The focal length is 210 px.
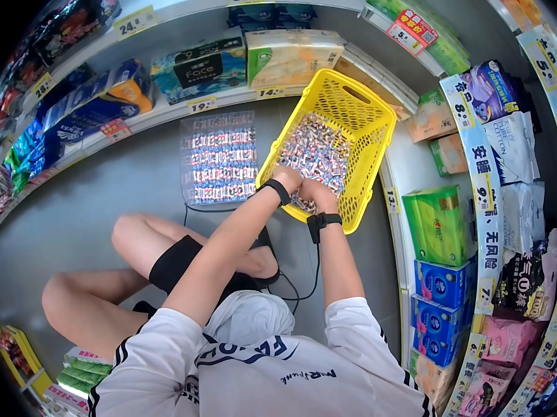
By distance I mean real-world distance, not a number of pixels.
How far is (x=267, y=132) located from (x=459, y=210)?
30.17 inches

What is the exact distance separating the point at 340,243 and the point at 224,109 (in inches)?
25.12

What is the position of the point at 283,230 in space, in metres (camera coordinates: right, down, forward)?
(0.018, 0.083, 0.815)

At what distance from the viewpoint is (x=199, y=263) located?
284mm

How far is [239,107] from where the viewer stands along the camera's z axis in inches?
29.00

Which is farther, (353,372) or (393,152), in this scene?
(393,152)

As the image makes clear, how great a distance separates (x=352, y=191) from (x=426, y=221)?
29.5 cm

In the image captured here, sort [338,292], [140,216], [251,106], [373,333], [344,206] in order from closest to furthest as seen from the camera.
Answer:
[373,333] → [338,292] → [140,216] → [344,206] → [251,106]

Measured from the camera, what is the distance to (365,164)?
65.7cm

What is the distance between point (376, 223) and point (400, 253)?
0.186 meters

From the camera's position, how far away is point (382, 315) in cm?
86.5

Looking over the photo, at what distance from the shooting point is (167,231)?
1.628 feet

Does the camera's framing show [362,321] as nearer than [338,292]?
Yes

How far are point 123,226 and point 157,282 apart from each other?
0.172m

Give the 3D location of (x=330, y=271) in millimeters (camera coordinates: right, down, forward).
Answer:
(105, 128, 411)

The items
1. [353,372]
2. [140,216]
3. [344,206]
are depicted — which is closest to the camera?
[353,372]

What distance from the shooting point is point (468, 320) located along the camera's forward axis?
501 mm

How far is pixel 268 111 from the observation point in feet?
2.585

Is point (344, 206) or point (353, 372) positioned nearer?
point (353, 372)

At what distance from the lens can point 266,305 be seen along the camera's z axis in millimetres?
444

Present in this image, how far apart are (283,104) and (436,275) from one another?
0.872m

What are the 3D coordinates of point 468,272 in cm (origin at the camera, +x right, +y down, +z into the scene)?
(63.7, 21.2, 48.4)

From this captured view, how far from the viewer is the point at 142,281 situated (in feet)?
1.635
